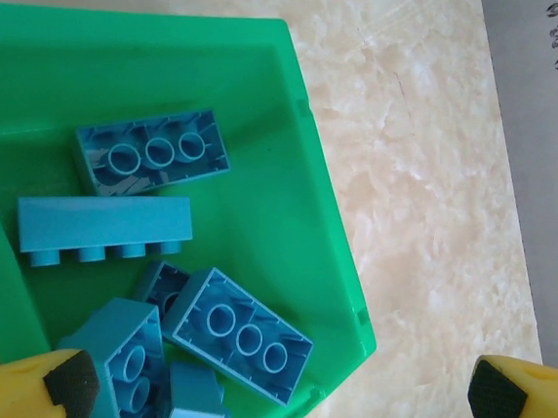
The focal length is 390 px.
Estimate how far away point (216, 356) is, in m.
0.154
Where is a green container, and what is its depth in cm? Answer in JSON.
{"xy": [55, 70], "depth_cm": 12.0}
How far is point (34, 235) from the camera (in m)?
0.132
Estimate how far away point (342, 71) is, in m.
0.281
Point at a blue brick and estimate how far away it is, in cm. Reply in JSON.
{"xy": [216, 321], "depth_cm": 15.8}
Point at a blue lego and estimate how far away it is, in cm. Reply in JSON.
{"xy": [85, 224], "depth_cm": 14.2}
